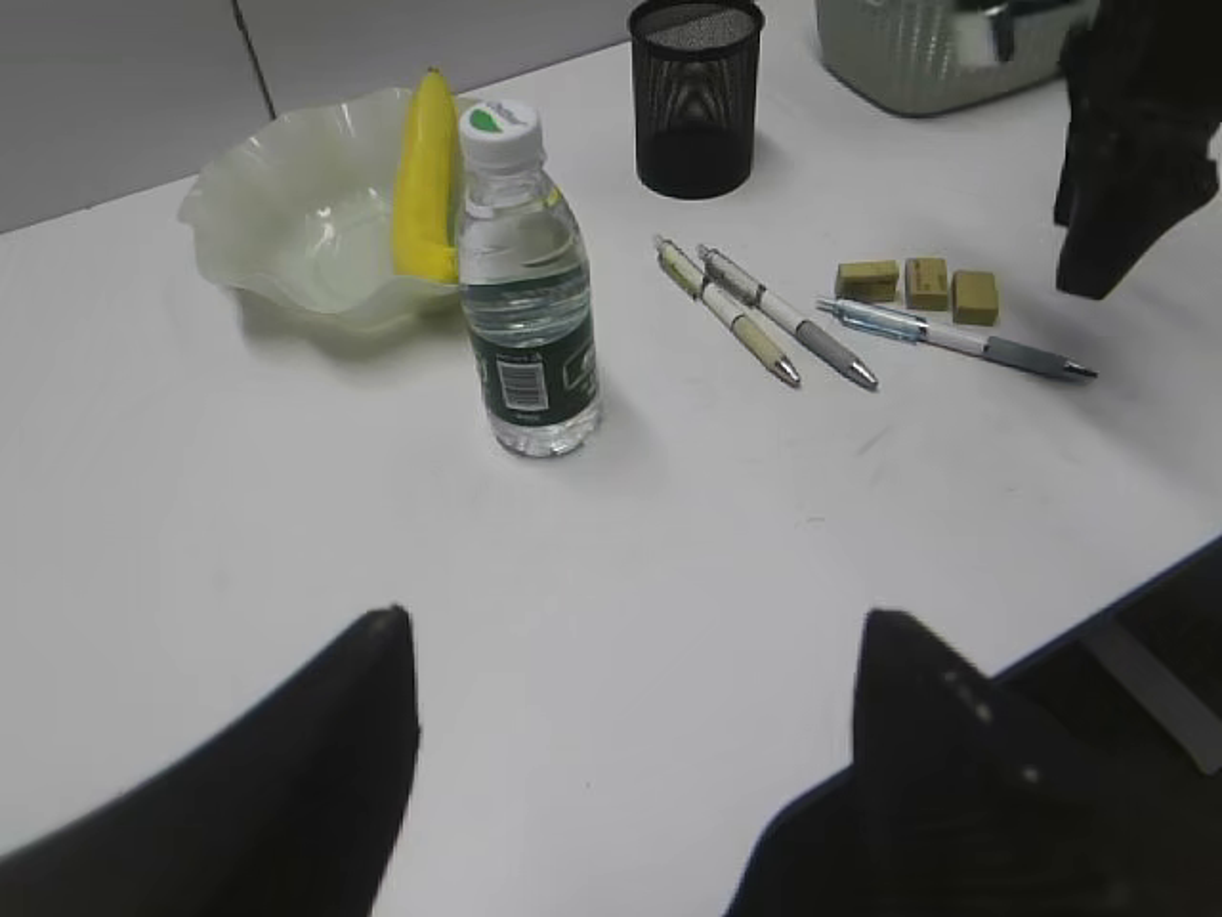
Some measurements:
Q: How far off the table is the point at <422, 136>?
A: Around 55 mm
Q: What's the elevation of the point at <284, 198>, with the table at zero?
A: Around 24 mm
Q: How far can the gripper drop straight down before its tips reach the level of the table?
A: Around 242 mm
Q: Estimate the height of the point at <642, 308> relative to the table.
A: Around 0 mm
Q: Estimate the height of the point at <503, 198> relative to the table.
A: Around 145 mm
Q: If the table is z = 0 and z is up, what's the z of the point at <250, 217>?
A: Around 30 mm
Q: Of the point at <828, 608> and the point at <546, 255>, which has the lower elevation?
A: The point at <828, 608>
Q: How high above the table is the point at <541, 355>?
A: Around 71 mm
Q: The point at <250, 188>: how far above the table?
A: Around 39 mm
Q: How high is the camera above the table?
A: Around 354 mm
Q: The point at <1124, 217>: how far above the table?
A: Around 117 mm
